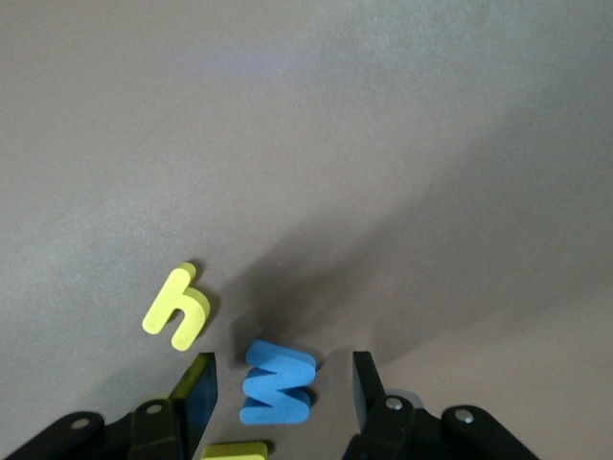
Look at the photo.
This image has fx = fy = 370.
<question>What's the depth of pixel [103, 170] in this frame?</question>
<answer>About 6.0 in from the camera.</answer>
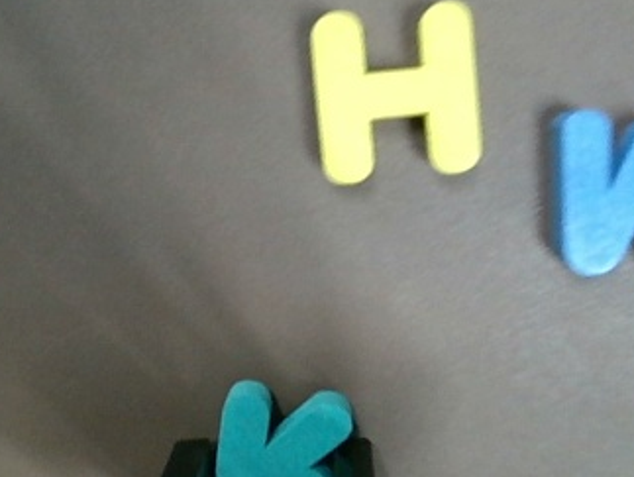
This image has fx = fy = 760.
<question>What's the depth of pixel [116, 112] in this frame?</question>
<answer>About 5.9 in from the camera.</answer>
